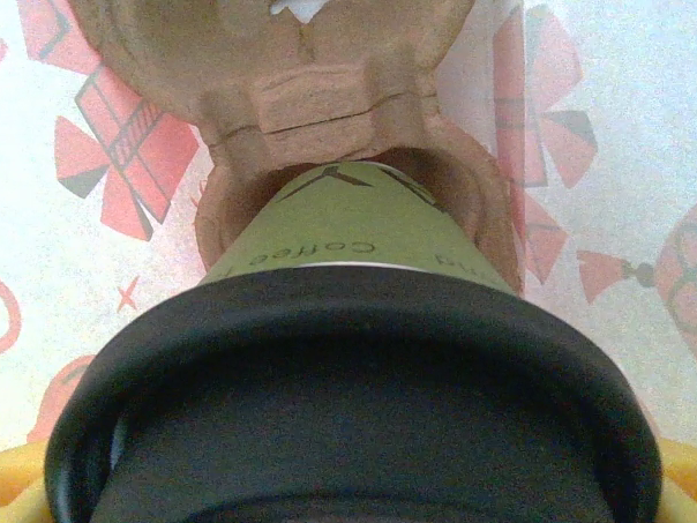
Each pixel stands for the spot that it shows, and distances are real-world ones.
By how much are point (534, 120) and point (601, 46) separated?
1.30 inches

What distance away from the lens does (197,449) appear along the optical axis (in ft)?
0.199

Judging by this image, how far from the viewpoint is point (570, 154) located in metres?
0.182

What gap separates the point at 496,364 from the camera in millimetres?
69

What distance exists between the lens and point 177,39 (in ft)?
0.516

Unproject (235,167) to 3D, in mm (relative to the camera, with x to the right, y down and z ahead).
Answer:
(-42, -35, 169)

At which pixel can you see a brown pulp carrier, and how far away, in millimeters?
[270, 55], 162 millimeters

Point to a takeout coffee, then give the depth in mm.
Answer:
[350,223], 95 mm

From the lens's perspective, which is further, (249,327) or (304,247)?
(304,247)

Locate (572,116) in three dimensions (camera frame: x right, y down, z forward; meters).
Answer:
(0.087, -0.057, 0.176)

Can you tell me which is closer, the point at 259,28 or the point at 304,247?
the point at 304,247

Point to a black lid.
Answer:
[350, 390]

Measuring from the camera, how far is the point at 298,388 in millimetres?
62

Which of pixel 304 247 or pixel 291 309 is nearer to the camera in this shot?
pixel 291 309

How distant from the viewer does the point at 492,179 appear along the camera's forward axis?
6.36 inches

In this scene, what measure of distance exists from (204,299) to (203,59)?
0.125m

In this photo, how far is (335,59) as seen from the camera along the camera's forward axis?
156mm

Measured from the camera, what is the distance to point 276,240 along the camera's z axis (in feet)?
0.307

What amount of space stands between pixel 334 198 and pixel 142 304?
134 millimetres

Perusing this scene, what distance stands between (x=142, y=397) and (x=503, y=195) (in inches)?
5.41
